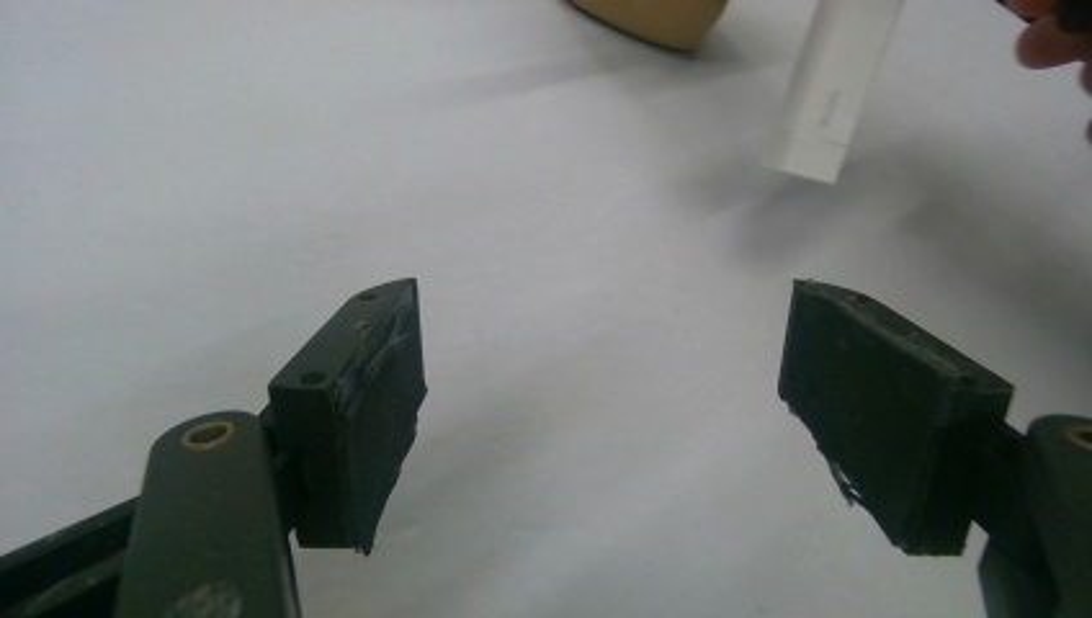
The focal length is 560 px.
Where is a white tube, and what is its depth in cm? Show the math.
Location: (851, 32)
Edge pixels: (794, 69), (865, 94)
Span in pixels = sqrt((865 - 794)^2 + (94 - 69)^2) = 75 px
True span: about 2.2 cm
Depth = focal length * true span / span in pixels = 560 * 2.2 / 75 = 16.4 cm
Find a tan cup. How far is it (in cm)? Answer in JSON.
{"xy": [673, 29], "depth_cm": 23.9}
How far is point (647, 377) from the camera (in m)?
0.16
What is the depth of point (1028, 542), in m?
0.06
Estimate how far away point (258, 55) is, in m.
0.19
